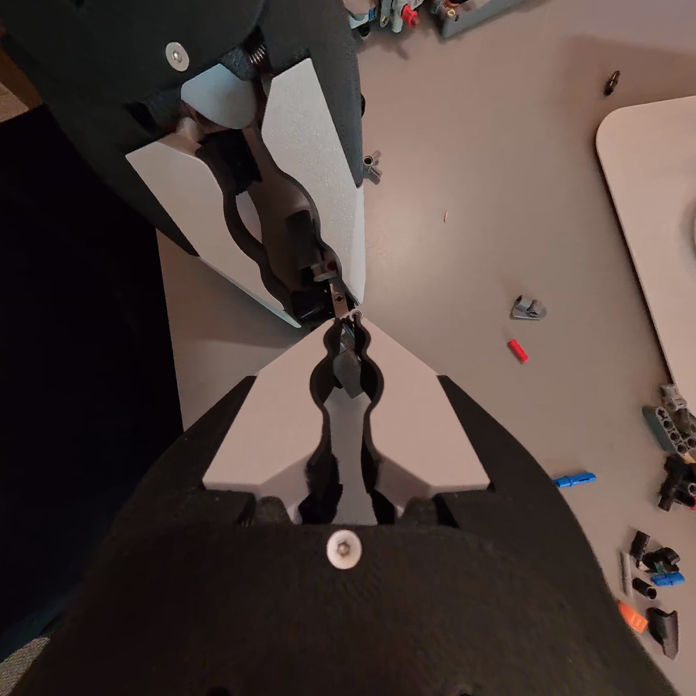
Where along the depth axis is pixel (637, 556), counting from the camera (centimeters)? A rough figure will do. around 17 centimeters
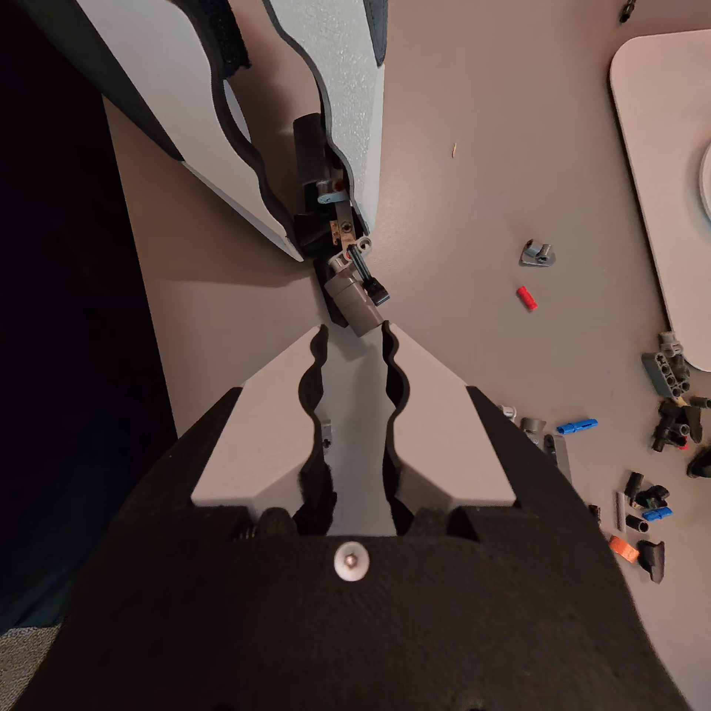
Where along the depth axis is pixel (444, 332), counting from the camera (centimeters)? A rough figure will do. around 18 centimeters
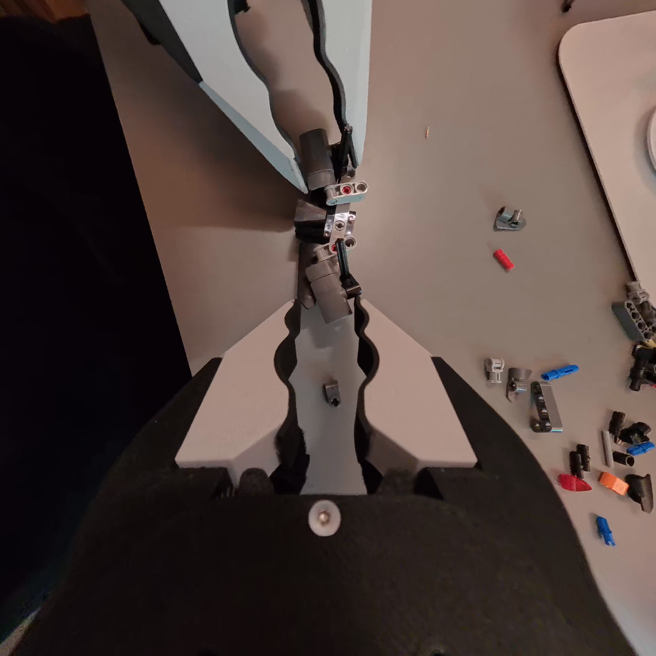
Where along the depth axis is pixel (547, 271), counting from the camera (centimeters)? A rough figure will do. around 19 centimeters
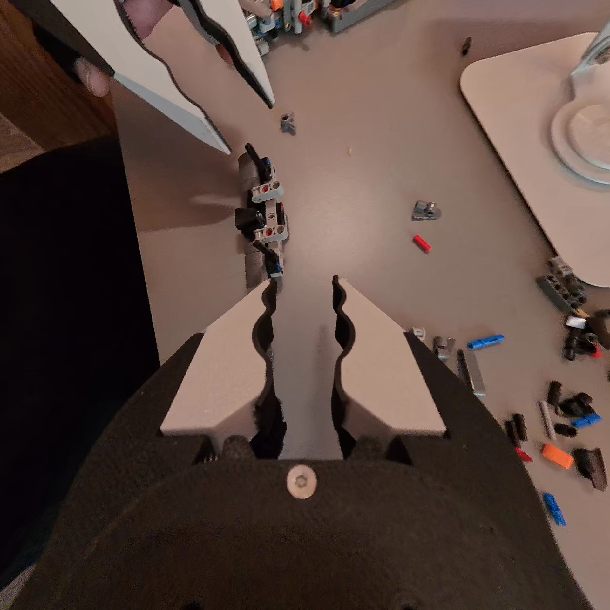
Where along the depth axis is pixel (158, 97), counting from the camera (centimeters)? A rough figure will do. around 14 centimeters
